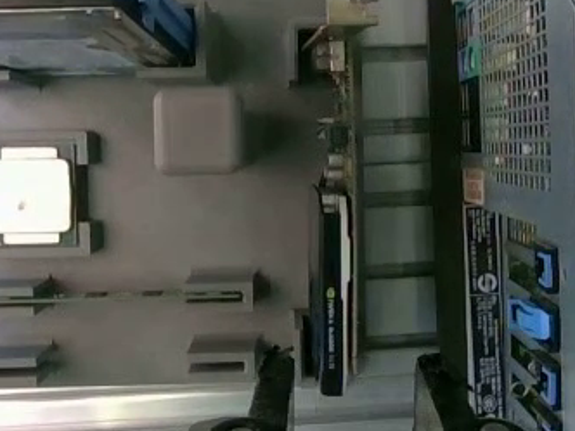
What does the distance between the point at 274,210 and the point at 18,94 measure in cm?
14.9

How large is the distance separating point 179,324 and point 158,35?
0.171 metres

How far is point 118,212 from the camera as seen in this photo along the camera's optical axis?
1.224 ft

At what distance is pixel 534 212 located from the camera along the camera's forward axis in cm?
24.7

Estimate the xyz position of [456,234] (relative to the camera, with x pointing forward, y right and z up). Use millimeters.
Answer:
(359, 90, -10)

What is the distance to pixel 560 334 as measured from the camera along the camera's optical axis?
9.01 inches

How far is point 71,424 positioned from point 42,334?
54mm

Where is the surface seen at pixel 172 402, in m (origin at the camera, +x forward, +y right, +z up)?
(0.388, -0.063, -0.103)

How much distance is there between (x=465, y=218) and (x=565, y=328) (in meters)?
0.138

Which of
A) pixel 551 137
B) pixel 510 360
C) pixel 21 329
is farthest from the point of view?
pixel 21 329

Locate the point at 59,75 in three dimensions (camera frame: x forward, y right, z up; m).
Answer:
(0.356, -0.118, 0.073)

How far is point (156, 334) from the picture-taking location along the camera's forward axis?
1.242 feet

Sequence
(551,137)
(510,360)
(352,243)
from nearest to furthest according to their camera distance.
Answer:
1. (551,137)
2. (352,243)
3. (510,360)

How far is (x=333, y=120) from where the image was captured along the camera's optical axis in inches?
12.91

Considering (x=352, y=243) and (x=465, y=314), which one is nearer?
(x=352, y=243)

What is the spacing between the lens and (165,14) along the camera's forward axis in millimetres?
273

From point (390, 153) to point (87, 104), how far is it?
0.542ft

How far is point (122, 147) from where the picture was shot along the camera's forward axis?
369 mm

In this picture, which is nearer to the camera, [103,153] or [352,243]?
[352,243]

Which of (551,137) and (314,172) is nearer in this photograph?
(551,137)

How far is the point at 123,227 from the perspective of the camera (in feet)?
1.227

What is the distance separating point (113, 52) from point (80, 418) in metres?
0.210

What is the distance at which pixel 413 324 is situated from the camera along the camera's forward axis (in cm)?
38.1
